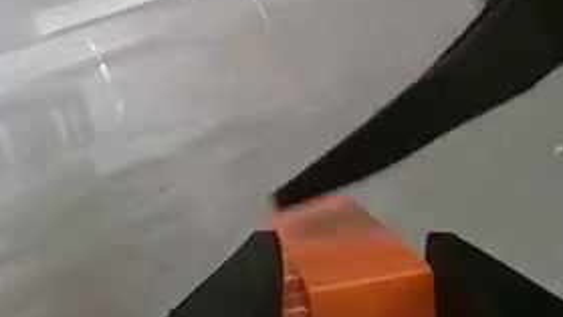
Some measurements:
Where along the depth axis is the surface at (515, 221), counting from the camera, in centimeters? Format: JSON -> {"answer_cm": 35.9}
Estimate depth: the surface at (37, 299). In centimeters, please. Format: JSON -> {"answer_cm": 17.5}
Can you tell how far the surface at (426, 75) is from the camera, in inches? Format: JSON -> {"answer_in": 4.7}
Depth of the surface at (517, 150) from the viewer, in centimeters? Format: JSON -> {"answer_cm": 37.8}
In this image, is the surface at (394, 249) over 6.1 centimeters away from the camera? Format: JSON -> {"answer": true}
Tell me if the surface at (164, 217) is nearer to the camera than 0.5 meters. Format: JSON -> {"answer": true}
